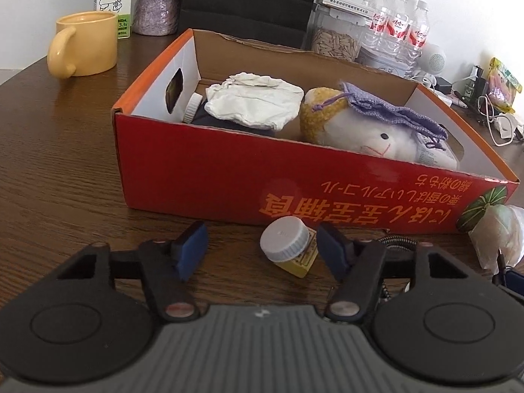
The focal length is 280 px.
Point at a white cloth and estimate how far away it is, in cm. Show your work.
Position in the image: (249, 99)
Endpoints: (206, 89), (298, 111)
Apparent size = sqrt((298 - 206)**2 + (111 - 89)**2) = 95 px
Real size ~ 7.9 cm
Depth = focal length * real size / apparent size = 280 * 7.9 / 95 = 23.3 cm
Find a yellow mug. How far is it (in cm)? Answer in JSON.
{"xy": [84, 43], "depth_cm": 28.1}
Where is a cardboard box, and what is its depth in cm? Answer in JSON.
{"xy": [175, 167], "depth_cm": 14.3}
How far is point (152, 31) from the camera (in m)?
0.503
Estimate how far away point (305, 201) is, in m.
0.164
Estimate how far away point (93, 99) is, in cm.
26.9
